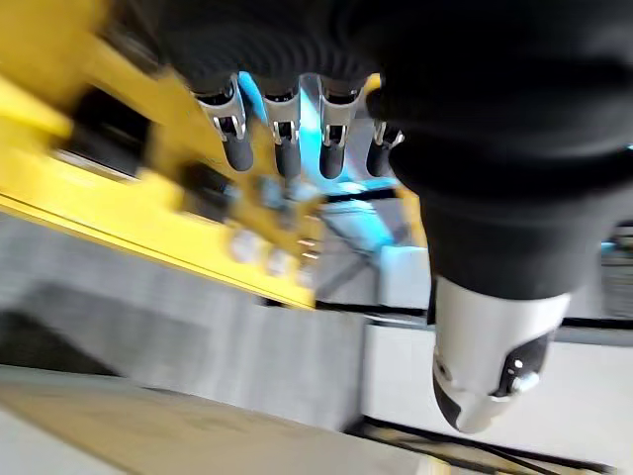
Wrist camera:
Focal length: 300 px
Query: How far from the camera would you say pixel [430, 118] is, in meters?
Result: 0.053 m
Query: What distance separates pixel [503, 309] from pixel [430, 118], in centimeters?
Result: 4.3 cm
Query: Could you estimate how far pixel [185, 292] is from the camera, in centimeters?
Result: 79.4 cm
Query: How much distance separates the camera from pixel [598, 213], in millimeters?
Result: 48 mm
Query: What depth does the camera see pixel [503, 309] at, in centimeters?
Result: 6.4 cm
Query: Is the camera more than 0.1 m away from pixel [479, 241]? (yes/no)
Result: no
